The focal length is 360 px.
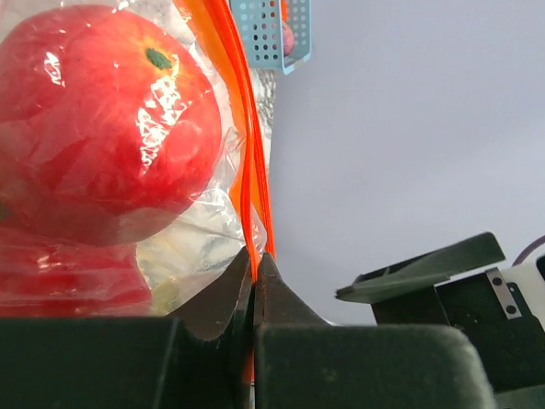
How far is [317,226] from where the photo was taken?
0.835m

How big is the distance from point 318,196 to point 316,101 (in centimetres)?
21.5

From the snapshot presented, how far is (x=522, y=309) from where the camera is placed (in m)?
0.238

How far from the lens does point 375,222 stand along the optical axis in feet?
2.626

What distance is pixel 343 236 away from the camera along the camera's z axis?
82.0cm

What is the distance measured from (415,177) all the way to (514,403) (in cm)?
61.6

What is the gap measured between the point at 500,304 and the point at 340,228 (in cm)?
57.8

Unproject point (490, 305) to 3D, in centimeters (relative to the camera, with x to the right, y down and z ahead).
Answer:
(15.1, 7.0, 24.7)

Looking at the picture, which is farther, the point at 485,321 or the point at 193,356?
the point at 485,321

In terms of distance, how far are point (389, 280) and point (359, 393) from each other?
212 mm

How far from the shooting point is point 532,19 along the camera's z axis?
70.5cm

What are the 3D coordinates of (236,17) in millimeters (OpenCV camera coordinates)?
(-57, -292, 568)

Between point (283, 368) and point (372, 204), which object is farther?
point (372, 204)

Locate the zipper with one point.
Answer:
[249, 170]

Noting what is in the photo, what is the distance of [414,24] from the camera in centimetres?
76.5

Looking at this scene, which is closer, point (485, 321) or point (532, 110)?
point (485, 321)

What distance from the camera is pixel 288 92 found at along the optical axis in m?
0.841

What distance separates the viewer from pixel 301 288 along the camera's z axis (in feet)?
2.793
